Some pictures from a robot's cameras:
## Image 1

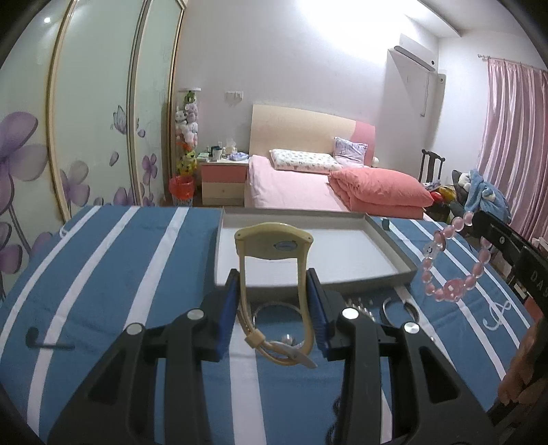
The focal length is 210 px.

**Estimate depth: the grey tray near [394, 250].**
~0.4 m

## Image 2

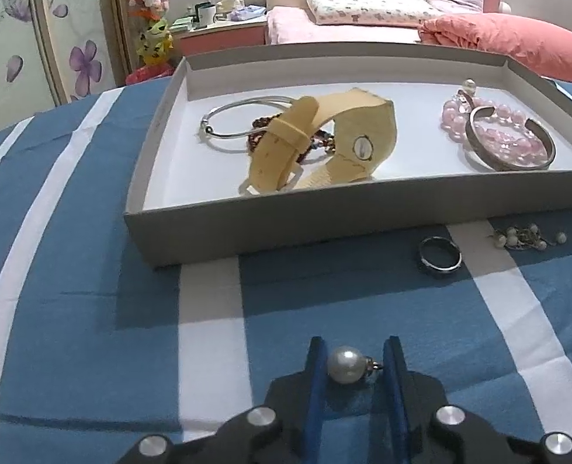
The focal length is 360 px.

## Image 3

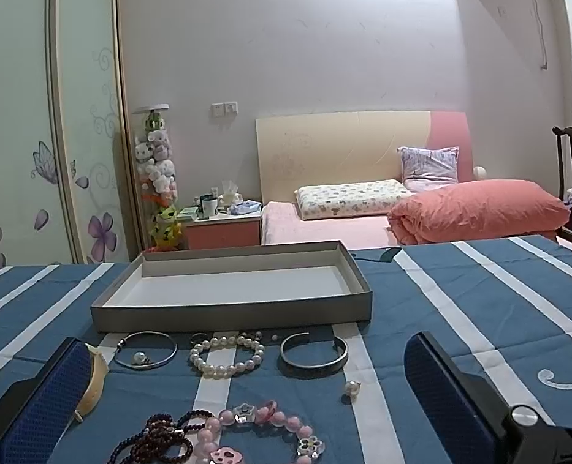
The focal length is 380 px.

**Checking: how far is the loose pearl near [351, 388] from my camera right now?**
~0.3 m

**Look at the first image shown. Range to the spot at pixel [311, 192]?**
~1.5 m

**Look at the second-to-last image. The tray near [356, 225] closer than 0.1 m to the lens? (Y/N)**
N

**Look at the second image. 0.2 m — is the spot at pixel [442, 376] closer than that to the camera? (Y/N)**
Y

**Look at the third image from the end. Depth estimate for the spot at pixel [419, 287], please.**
~0.3 m

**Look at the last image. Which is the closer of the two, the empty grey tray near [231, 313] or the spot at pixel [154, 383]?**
the spot at pixel [154, 383]

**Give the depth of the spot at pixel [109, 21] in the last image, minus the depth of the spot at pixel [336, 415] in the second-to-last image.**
1.9 m

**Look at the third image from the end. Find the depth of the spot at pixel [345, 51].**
~1.7 m

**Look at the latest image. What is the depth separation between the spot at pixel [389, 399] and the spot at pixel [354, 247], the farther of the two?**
~1.3 m

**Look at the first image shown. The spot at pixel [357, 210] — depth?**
~1.3 m

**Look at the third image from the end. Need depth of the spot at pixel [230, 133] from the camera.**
~2.0 m

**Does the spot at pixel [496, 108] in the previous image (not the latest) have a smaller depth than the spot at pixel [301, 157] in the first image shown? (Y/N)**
Y

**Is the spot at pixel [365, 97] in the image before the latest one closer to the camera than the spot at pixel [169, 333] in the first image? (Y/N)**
N

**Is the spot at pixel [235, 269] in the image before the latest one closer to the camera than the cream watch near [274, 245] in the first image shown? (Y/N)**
N

